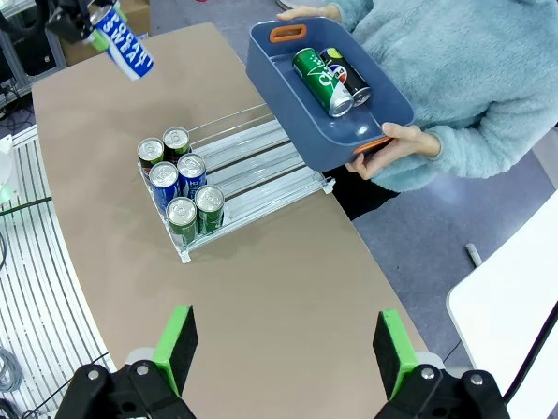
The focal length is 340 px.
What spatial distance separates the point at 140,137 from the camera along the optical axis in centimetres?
74.7

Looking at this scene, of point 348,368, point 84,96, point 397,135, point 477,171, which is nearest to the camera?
point 397,135

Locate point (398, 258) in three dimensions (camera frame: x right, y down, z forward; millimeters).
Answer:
(660, 266, 1772)

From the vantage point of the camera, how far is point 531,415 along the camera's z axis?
64.7 cm

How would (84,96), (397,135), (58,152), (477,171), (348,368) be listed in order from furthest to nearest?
(84,96) → (58,152) → (348,368) → (477,171) → (397,135)

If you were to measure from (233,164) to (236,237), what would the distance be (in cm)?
17.6

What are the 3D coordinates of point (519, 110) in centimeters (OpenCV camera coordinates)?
(40.3, -17.1, 44.9)

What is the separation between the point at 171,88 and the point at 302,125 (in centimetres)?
49.6

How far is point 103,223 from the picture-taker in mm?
651

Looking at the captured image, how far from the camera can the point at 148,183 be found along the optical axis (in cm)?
68.3

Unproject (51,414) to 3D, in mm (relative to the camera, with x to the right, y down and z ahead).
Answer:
(-536, 475, 553)

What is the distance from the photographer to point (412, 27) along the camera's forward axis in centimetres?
51.9

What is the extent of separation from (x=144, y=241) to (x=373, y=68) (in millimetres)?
554

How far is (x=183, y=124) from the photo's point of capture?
2.566 feet

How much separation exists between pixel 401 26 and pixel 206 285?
0.622 meters

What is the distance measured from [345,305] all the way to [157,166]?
18.28 inches

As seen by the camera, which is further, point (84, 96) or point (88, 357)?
point (84, 96)

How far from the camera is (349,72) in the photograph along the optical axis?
0.564 m

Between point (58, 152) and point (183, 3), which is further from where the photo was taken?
point (183, 3)

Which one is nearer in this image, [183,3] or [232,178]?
[232,178]

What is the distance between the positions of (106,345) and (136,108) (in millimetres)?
563

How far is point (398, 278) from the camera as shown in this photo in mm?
1727

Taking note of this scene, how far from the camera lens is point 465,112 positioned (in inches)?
21.03
